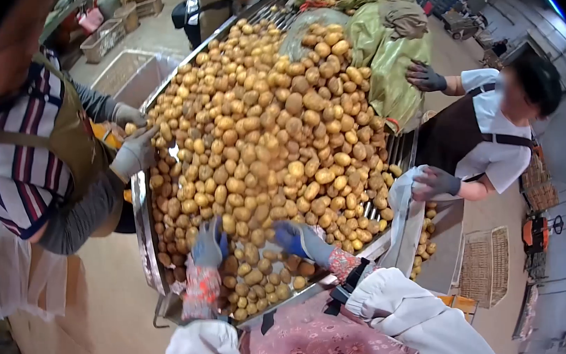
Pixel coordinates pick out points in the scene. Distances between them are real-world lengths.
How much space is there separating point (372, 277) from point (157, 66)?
1.31 m

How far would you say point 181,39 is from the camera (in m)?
1.75

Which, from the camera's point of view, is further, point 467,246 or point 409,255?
point 467,246

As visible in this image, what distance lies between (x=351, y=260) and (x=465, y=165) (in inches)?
25.36

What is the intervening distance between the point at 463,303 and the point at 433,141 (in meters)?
0.95

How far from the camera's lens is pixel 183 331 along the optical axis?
0.28m

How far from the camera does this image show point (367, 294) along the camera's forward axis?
351mm

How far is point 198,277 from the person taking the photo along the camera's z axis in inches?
15.68

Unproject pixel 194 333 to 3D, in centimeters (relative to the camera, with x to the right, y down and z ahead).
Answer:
(-15.5, 26.4, 27.7)

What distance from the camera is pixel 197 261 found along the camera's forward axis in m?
0.45

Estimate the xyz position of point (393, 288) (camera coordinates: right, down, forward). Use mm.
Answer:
(203, 199, 321)

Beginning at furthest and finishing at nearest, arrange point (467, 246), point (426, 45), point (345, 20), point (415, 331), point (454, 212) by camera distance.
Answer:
1. point (467, 246)
2. point (454, 212)
3. point (345, 20)
4. point (426, 45)
5. point (415, 331)

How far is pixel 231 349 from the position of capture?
30.0cm

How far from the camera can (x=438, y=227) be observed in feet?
2.69

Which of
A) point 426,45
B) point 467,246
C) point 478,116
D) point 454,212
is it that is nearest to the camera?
point 478,116

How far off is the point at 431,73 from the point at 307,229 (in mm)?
653

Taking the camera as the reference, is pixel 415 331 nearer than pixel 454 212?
Yes

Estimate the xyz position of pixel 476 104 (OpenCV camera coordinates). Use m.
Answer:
(0.674, -0.275, 0.497)

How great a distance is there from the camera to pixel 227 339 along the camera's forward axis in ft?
1.02

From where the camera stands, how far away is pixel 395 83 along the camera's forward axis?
0.59 metres

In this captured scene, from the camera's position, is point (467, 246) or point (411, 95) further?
point (467, 246)

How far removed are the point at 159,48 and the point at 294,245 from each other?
7.940 ft

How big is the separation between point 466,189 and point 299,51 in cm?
72.3
